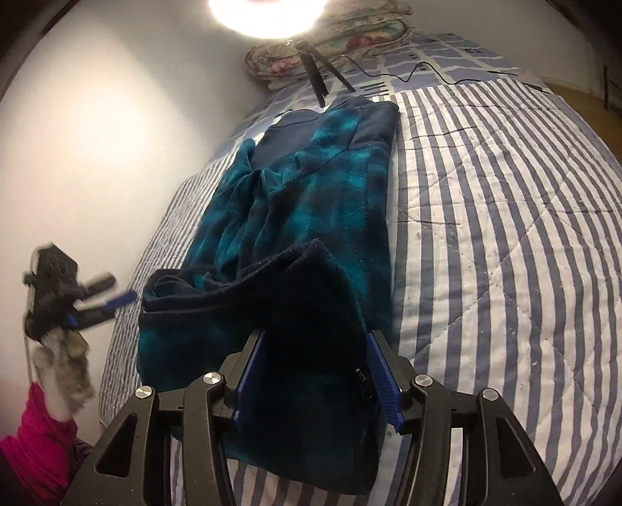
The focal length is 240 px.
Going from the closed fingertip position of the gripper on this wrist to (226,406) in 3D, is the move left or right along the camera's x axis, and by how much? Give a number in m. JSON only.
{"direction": "left", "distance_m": 0.030}

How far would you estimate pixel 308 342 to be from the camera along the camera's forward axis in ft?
0.414

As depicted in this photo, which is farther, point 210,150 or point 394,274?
point 210,150

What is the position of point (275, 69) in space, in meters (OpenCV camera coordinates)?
(-0.162, -0.852, 0.746)

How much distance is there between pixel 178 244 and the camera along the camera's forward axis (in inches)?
16.15

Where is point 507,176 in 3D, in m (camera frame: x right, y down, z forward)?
(0.194, -0.093, 0.165)

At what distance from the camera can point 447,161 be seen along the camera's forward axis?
0.213 metres

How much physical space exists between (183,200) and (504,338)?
0.678 m

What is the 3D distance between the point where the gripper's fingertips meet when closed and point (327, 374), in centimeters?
2.6

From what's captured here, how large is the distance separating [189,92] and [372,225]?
3.050 ft

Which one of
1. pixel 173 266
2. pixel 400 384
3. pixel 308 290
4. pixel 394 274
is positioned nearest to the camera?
pixel 400 384

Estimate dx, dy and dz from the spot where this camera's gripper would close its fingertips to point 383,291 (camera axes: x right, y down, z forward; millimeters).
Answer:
(50, -20, 36)

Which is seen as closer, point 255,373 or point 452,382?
point 255,373

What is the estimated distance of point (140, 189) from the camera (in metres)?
0.521

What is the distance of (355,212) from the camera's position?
7.71 inches

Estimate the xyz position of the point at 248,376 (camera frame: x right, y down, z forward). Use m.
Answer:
(-0.025, 0.041, 0.082)

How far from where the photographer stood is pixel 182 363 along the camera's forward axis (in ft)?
0.456

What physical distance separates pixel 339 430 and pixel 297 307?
0.259ft

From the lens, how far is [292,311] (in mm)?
122

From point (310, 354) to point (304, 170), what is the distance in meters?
0.187

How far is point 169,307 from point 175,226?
0.407 metres

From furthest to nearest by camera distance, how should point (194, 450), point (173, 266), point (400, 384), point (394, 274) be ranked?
point (173, 266), point (394, 274), point (400, 384), point (194, 450)

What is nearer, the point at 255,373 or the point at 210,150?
the point at 255,373

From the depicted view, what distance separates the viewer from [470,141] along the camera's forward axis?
0.209m

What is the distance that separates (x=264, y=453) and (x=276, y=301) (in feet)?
0.331

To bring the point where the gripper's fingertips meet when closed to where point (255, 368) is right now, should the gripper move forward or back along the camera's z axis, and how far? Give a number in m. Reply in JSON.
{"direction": "back", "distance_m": 0.036}

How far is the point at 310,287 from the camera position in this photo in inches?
4.65
